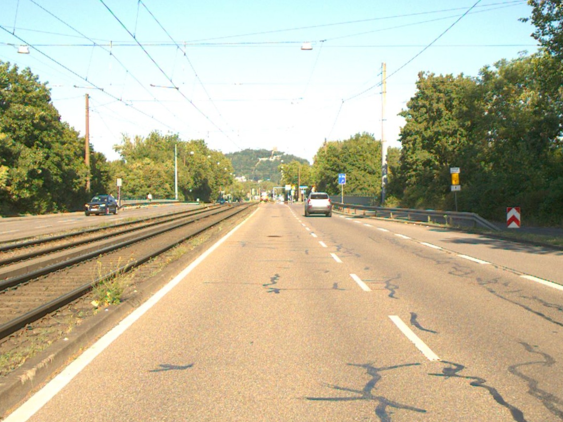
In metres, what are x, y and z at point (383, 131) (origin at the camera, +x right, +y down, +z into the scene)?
(9.28, -6.90, 77.19)

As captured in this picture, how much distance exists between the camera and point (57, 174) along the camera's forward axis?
249 ft

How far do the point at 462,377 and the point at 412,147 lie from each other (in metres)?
58.3

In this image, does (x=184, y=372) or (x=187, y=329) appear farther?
(x=187, y=329)

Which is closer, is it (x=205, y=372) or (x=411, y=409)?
(x=411, y=409)

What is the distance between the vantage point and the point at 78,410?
616 cm

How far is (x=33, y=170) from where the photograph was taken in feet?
235

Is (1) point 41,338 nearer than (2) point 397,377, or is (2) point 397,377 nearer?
(2) point 397,377

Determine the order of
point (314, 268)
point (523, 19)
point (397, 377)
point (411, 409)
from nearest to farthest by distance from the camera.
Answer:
point (411, 409) < point (397, 377) < point (314, 268) < point (523, 19)

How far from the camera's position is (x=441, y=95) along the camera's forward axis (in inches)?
2537

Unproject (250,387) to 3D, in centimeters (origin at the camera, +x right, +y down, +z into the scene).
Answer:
(-25, 136, 693)

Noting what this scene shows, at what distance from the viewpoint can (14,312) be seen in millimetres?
11767

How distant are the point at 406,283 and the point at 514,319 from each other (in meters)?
4.40

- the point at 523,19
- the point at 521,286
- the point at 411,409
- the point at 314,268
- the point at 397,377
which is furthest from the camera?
the point at 523,19

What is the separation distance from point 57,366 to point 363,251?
16.7 meters

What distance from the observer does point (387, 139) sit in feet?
254

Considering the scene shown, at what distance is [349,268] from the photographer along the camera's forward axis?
1793 centimetres

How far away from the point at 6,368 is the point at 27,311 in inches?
179

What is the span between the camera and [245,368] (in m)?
7.68

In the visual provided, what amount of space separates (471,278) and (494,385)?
9.05 m

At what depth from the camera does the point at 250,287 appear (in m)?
14.2

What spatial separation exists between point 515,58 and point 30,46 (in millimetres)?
30037

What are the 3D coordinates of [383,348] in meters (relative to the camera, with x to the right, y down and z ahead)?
(1.04, 1.33, 8.67)
